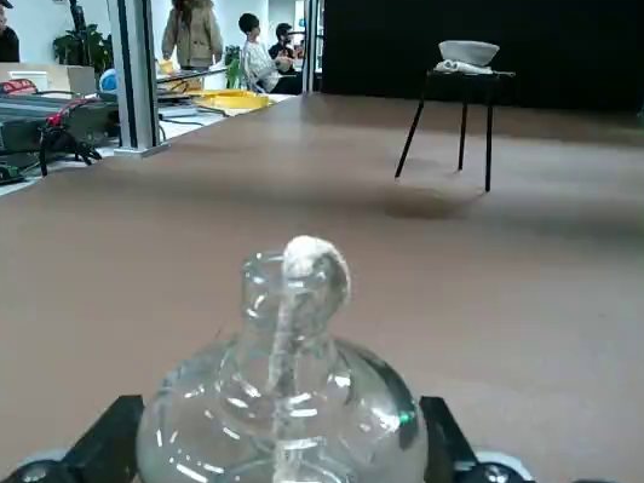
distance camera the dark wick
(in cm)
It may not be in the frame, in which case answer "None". None
Estimate depth: pixel (x=9, y=418). (in cm) 18.2 cm
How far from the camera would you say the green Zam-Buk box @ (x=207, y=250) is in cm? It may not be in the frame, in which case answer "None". None
Point to the white wick, then give the depth in cm. It may not be in the frame, in which case answer "None". (x=314, y=254), 11.7 cm
Is there a tripod in this image? (yes/no) yes
